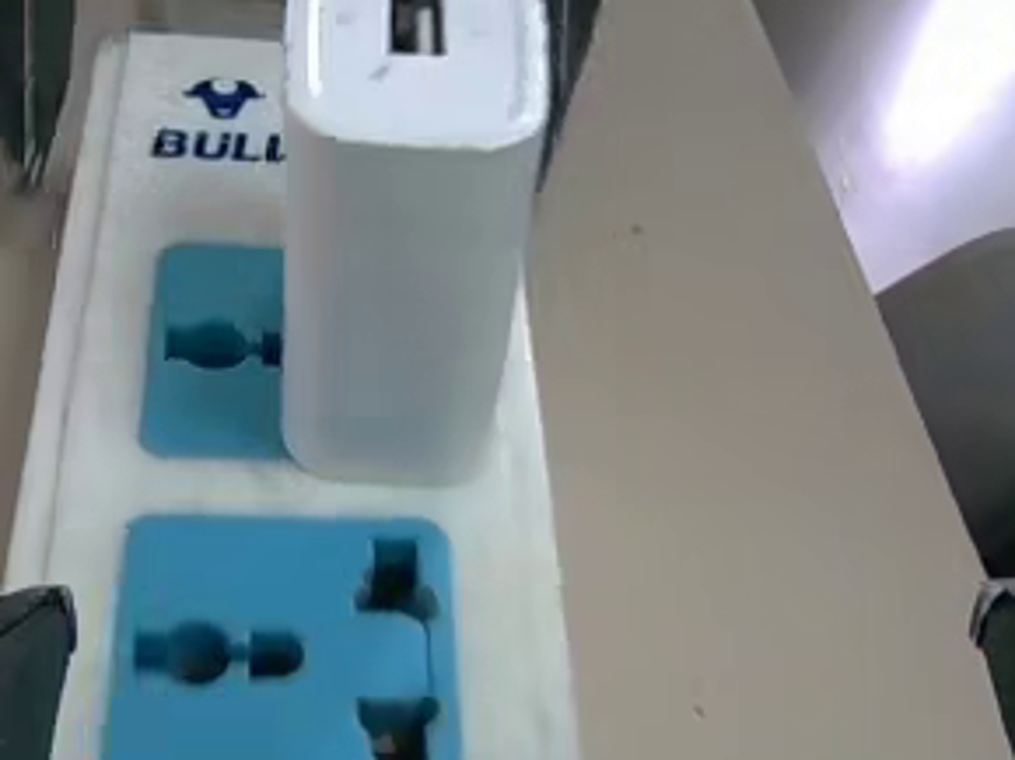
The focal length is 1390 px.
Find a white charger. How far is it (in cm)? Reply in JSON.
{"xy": [414, 183], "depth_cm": 12.7}
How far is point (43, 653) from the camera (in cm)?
9.8
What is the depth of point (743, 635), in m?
0.190
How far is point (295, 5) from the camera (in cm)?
13.5
